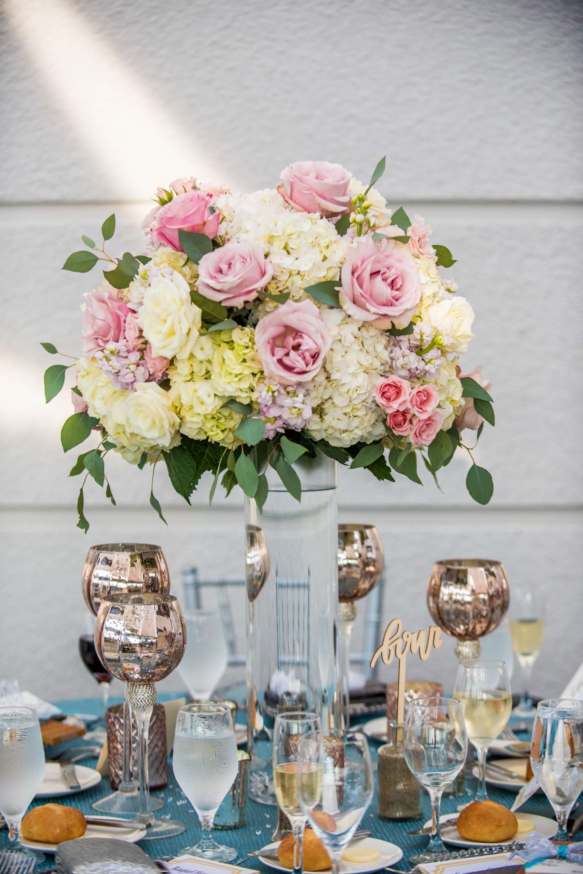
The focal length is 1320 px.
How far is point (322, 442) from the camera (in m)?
1.784
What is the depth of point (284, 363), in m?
1.658
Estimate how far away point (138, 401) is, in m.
1.669
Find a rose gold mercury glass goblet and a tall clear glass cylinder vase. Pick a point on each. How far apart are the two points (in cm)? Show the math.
Rose gold mercury glass goblet: at (108, 582), depth ~ 186.1 cm
Tall clear glass cylinder vase: at (290, 610), depth ~ 179.2 cm
Gap in the image plane ~ 25.8 cm
Depth gap = 186.1 - 179.2 = 6.9 cm
Distance = sqrt(gap in the image plane**2 + depth gap**2) = sqrt(25.8**2 + 6.9**2) = 26.7 cm
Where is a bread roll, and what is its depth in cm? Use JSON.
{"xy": [53, 824], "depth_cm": 165.3}
